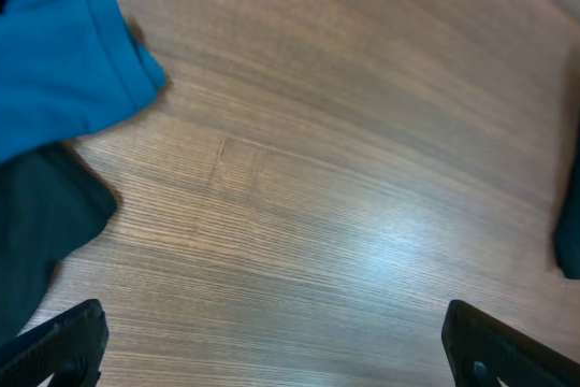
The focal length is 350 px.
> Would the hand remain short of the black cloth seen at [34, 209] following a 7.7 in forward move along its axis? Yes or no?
No.
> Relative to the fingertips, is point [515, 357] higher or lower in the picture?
Lower.
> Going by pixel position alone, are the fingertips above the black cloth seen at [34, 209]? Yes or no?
No.
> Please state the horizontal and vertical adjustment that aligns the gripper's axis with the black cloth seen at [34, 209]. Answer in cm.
Left 15.8 cm, down 3.5 cm.
